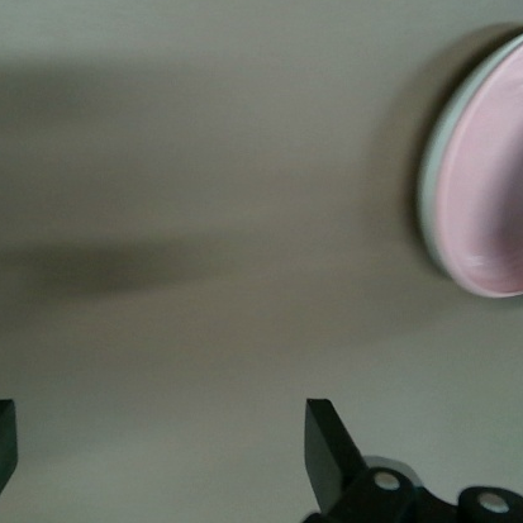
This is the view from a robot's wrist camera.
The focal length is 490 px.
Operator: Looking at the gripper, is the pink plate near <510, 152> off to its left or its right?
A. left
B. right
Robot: B
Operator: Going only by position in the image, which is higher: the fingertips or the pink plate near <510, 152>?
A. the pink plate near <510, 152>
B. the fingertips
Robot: A
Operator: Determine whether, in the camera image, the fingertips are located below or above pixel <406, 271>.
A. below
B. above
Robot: A
